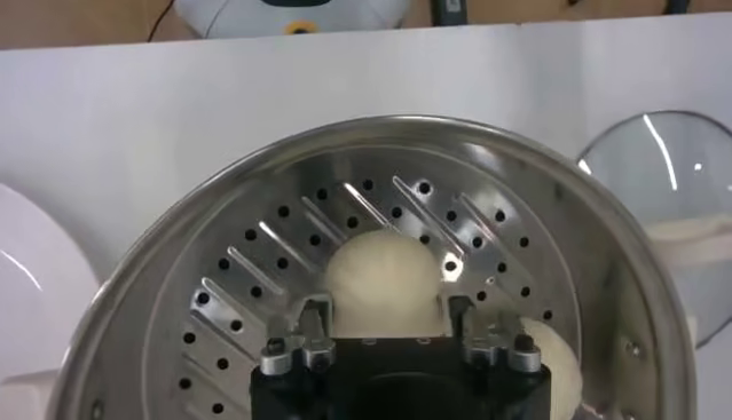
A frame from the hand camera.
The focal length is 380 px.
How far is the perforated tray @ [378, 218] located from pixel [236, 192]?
It's about 83 mm.
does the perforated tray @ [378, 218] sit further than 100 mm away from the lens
Yes
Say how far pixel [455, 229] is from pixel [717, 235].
Close to 327 mm.
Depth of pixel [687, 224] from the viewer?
Looks like 398 mm.
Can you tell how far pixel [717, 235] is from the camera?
Its depth is about 374 mm.
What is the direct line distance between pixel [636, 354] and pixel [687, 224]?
The distance is about 275 mm.
